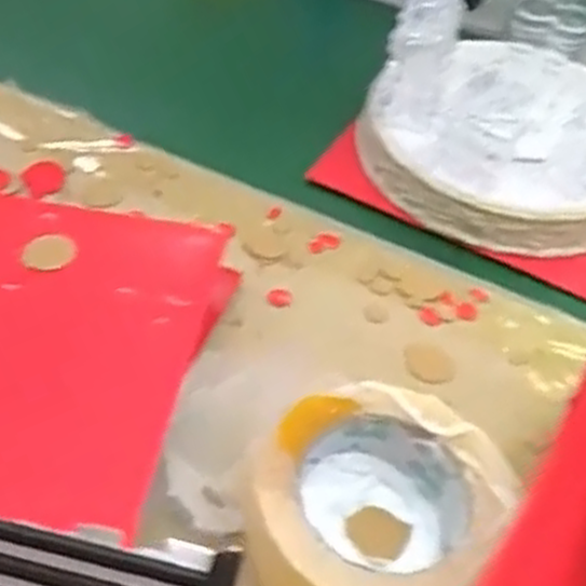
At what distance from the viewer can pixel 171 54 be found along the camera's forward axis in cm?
91.7

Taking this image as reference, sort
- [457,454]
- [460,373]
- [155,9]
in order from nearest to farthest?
[457,454], [460,373], [155,9]

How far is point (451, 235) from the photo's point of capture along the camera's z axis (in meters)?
0.587

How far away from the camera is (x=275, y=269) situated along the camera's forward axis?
1.779ft

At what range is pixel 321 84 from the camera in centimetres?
86.6

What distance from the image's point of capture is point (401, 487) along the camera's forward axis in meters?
0.427

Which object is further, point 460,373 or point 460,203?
point 460,203

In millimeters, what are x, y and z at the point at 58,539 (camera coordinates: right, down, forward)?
(-62, 65, 220)

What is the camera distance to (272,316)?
514 mm

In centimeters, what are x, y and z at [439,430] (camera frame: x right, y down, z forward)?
(6.9, 6.4, 40.2)

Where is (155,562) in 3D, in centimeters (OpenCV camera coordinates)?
(-3.6, 7.1, 22.1)

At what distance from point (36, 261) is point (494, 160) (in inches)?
12.32

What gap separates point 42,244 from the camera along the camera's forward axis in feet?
1.568

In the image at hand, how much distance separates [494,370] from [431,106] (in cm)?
20.6

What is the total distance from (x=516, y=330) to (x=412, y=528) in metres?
0.159

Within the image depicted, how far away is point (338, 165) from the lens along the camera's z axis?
24.36 inches

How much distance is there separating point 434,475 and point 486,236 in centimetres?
21.3

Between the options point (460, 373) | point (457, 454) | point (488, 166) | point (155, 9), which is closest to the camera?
point (457, 454)

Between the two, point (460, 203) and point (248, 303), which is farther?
point (460, 203)

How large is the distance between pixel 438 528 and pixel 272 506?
10.2 centimetres

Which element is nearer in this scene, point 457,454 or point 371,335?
point 457,454

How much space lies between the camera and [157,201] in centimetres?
57.6

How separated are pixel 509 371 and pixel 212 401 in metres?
0.193
